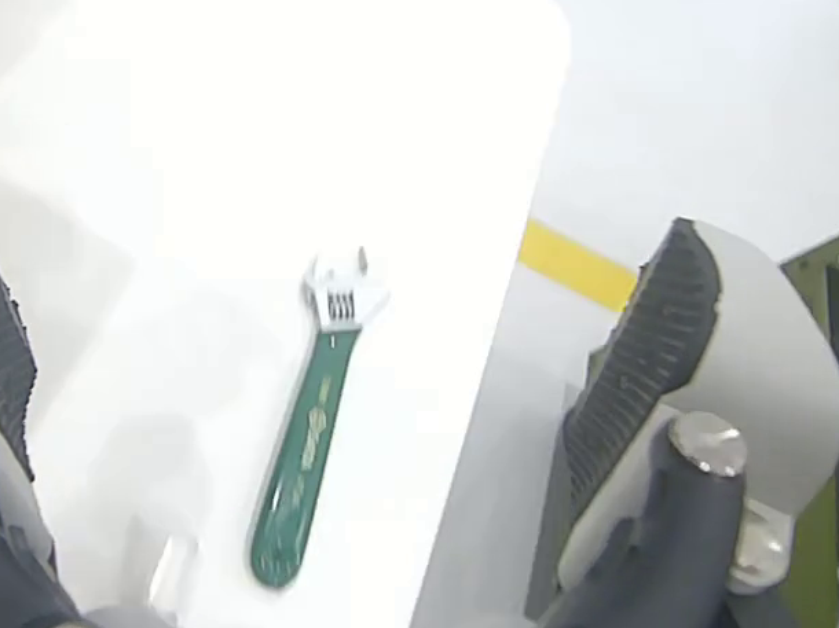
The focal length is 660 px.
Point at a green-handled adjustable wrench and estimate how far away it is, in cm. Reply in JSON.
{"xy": [310, 425], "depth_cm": 28.2}
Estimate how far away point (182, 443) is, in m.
0.275
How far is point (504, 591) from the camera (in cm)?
88.3
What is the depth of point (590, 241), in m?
1.193
